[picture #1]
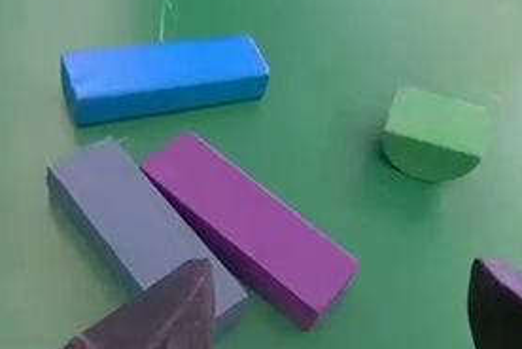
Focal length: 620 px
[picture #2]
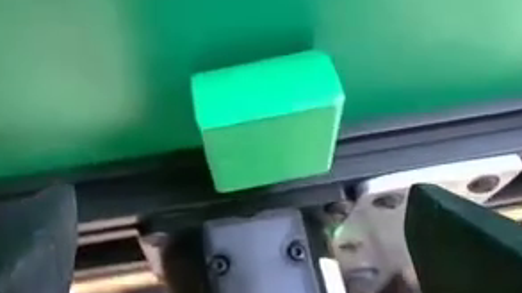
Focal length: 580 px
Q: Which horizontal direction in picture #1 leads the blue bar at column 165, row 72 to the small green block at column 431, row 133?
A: right
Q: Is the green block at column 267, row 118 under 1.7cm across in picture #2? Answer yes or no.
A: no
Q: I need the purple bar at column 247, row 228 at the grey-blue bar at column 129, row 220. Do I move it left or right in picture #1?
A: left
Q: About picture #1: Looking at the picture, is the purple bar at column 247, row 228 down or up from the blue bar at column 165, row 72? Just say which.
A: down
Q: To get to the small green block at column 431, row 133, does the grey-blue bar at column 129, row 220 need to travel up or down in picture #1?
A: up
